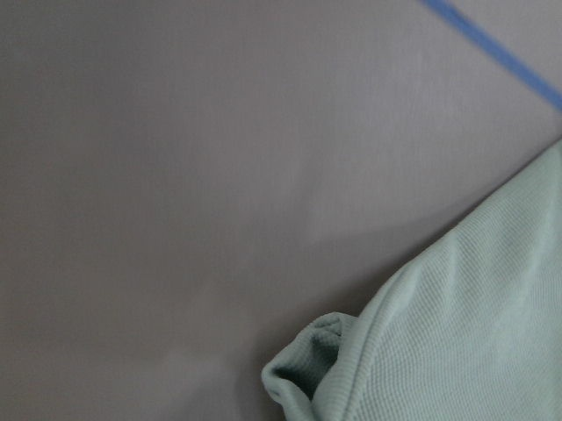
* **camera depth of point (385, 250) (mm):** 193
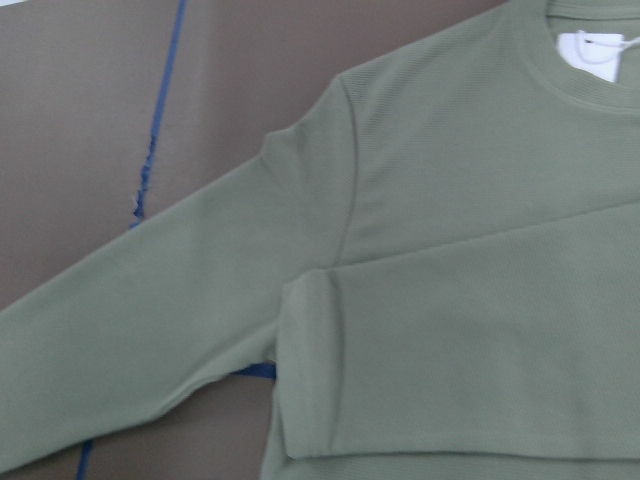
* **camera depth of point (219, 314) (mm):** 361
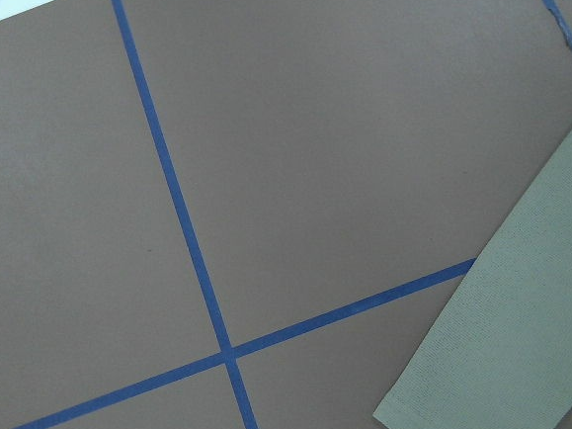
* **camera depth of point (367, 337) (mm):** 395
